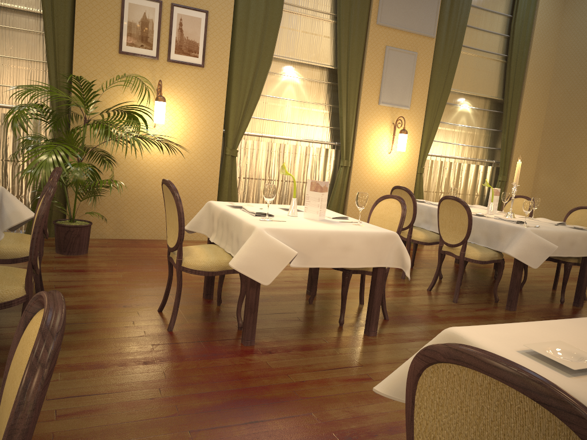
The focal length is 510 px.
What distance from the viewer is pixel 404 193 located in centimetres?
528

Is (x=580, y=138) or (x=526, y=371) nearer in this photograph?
(x=526, y=371)

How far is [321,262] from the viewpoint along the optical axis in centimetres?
321

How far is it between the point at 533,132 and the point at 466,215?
4528 mm

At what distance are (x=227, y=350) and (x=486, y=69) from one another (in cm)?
647

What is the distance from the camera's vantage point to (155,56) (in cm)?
553

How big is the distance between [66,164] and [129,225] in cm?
102

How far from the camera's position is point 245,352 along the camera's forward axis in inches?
120

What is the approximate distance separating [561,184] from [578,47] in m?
2.07

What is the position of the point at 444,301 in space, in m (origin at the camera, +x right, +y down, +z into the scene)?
(1.38, 0.74, 4.64)

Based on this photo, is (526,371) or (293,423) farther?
(293,423)

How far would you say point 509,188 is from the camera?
8152 millimetres

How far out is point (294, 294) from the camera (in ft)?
14.2

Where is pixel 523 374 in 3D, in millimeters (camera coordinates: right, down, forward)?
(354, 239, 783)

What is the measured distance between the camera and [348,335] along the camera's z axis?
352 centimetres

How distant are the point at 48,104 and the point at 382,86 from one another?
4075 millimetres

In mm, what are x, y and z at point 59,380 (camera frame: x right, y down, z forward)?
(-1141, 786, 2484)

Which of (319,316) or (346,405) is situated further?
(319,316)

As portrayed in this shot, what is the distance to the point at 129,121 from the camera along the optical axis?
464cm

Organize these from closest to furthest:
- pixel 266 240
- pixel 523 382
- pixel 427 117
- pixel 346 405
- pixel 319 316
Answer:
pixel 523 382
pixel 346 405
pixel 266 240
pixel 319 316
pixel 427 117

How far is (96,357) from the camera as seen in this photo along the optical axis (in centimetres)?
277

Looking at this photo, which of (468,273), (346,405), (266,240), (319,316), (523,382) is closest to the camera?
(523,382)

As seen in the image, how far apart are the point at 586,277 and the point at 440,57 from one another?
3.71m
